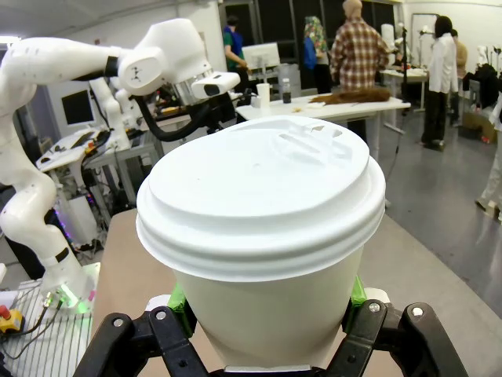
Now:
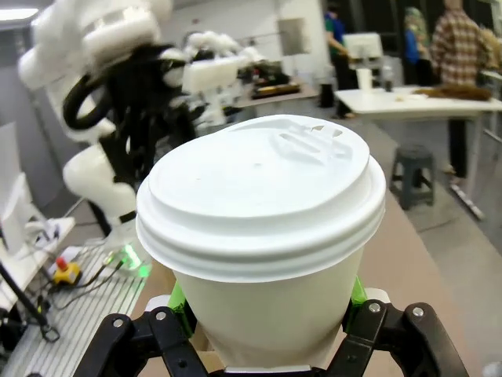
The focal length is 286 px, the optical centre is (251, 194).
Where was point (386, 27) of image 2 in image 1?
[284, 36]
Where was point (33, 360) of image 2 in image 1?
out of view
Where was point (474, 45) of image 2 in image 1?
[373, 50]
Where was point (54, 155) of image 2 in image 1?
out of view
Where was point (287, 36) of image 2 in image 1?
hidden
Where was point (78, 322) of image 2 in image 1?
[35, 367]
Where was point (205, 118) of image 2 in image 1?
[111, 143]
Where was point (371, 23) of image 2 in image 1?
[269, 33]
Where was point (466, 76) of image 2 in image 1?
[364, 79]
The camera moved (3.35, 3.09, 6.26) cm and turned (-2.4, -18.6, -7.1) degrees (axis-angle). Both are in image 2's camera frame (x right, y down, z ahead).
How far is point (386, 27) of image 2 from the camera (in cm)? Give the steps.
Match in image 1: (284, 36)
Lens distortion: too large to triangulate
Depth by eye ≈ 492.2 cm
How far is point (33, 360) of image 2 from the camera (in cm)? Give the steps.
Match in image 1: out of view, so can't triangulate
Depth by eye ≈ 53.6 cm
